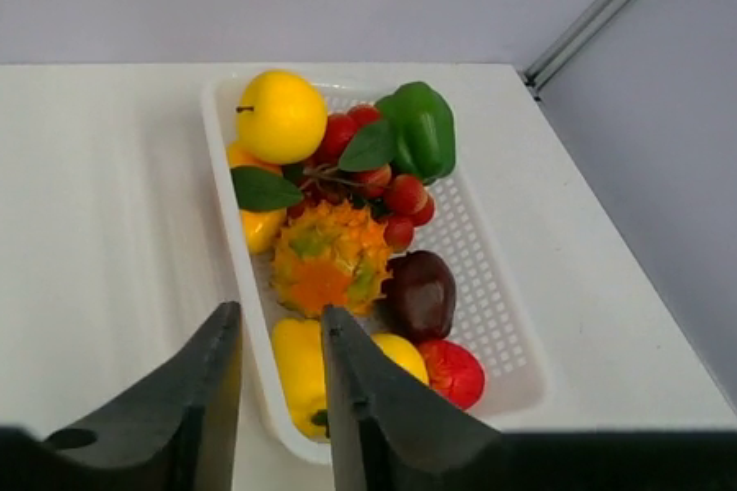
- Tell me how much farther the gripper must advance to line up with the yellow pepper near (297,337).
- 183 millimeters.
- Compute the lateral displacement of the yellow pepper near (297,337) from the center of the fingertips.
- 3 millimeters to the right.
